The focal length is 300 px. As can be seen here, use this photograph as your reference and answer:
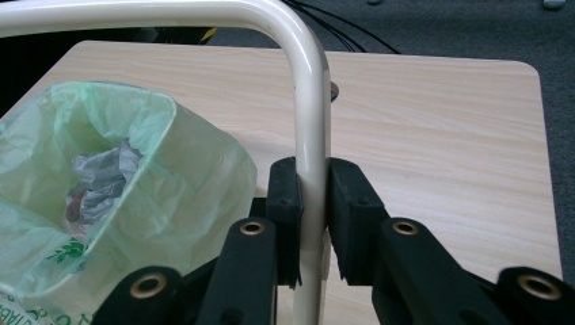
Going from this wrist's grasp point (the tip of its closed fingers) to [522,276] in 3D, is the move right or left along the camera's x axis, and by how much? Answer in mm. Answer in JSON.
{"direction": "right", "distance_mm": 37}

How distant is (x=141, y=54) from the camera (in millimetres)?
537

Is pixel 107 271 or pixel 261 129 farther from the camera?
pixel 261 129

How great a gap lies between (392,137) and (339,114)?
0.236ft

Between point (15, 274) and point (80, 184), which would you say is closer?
point (15, 274)

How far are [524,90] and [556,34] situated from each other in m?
1.249

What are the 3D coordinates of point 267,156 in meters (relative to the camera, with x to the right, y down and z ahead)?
(-0.023, -0.007, 0.360)

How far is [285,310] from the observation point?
0.869ft

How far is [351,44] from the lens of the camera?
1.393 meters

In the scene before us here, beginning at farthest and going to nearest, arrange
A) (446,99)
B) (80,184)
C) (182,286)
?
1. (446,99)
2. (80,184)
3. (182,286)

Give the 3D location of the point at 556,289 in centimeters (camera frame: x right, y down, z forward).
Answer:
(5.0, 2.4, 5.5)

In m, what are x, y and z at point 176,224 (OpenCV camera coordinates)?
(-0.081, 0.046, 0.218)

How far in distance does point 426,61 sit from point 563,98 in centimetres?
102.0

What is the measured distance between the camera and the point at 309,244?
9.3 centimetres

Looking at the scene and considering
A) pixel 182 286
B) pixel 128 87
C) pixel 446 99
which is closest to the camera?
pixel 182 286

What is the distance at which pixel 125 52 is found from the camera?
554mm

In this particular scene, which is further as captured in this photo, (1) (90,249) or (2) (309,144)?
(1) (90,249)

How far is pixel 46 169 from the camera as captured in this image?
260mm

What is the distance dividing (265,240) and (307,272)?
0.035 metres

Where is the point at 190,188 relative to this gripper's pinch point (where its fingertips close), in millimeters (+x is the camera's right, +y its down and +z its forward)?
(-84, 14, 118)

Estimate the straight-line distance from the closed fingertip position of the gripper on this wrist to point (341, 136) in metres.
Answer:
0.252

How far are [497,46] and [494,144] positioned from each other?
1203 mm

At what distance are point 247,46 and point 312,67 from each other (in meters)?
1.587

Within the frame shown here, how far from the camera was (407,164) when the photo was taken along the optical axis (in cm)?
31.8

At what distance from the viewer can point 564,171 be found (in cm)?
90.7

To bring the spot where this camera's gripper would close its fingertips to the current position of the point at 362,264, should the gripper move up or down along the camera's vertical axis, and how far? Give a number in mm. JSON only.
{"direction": "down", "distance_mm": 20}

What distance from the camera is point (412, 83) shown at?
377mm
